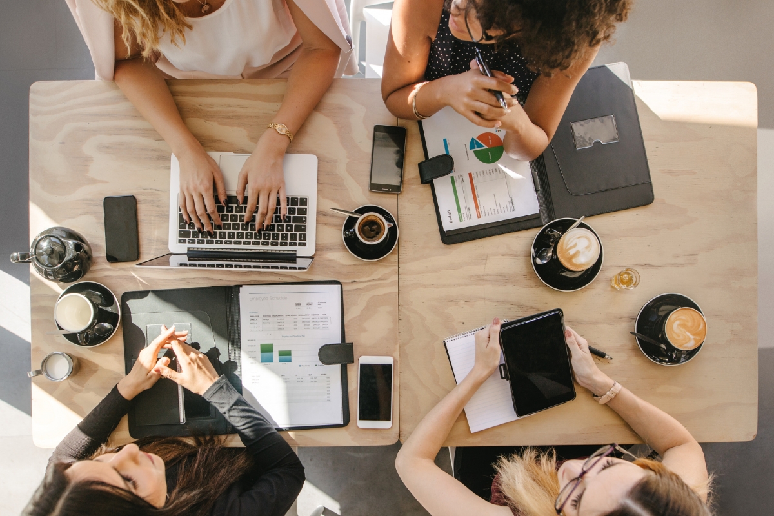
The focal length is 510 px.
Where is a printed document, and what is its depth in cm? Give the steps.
Location: (291, 353)
Edge pixels: (282, 284), (301, 426)
Apparent span = sqrt((301 - 282)^2 + (426 - 284)^2) = 143 px
True span ≈ 29.1 cm
Distance = focal length * true span / apparent span = 510 * 29.1 / 143 = 103.8 cm
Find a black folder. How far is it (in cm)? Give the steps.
Location: (581, 158)
Edge pixels: (446, 244), (635, 111)
Apparent span = sqrt((635 - 446)^2 + (244 - 111)^2) = 231 px
True span ≈ 48.8 cm
Distance = focal length * true span / apparent span = 510 * 48.8 / 231 = 107.7 cm
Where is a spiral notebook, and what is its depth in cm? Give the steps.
Location: (489, 391)
Edge pixels: (456, 334), (498, 424)
Apparent span = sqrt((498 - 456)^2 + (424 - 334)^2) = 99 px
True span ≈ 20.3 cm
Distance = focal length * true span / apparent span = 510 * 20.3 / 99 = 104.6 cm
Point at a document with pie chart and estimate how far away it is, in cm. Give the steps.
Location: (477, 175)
Edge pixels: (434, 115), (510, 221)
Apparent span = sqrt((510 - 434)^2 + (221 - 115)^2) = 130 px
True span ≈ 27.6 cm
Distance = focal length * true span / apparent span = 510 * 27.6 / 130 = 108.3 cm
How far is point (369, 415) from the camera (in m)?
1.041
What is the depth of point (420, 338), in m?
1.065
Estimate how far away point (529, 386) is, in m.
1.019
